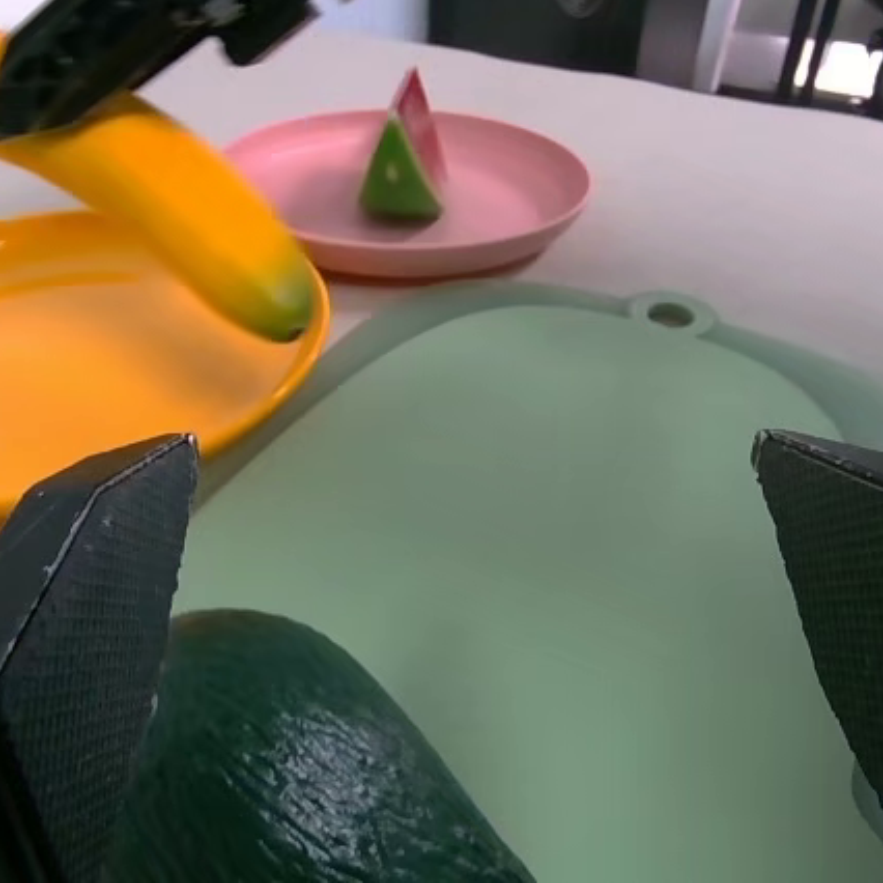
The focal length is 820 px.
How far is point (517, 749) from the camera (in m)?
0.176
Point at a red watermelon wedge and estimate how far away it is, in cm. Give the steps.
Position in the image: (401, 160)
Edges: (399, 222), (406, 73)
Span in pixels = sqrt((406 - 399)**2 + (222 - 73)**2) = 149 px
Physical span ~ 7.4 cm
Depth = focal length * physical span / span in pixels = 820 * 7.4 / 149 = 40.7 cm
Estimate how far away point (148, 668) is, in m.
0.085
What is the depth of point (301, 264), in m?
0.261
